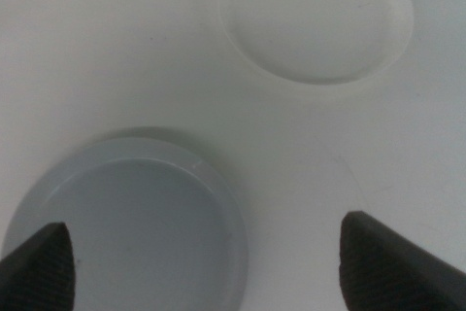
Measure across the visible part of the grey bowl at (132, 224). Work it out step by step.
Physical size ≈ 18.7 cm
Edge pixels: (10, 224), (244, 224)
Size in the image = 244 − 10 = 234 px
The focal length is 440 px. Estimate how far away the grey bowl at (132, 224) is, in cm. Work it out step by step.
Distance = focal length × physical size / size in the image = 440 × 18.7 / 234 = 35.2 cm
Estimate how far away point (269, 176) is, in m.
0.37
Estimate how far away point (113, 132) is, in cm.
39.3
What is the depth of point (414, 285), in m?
0.08
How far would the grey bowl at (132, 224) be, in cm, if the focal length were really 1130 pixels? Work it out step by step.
Distance = focal length × physical size / size in the image = 1130 × 18.7 / 234 = 90.3 cm
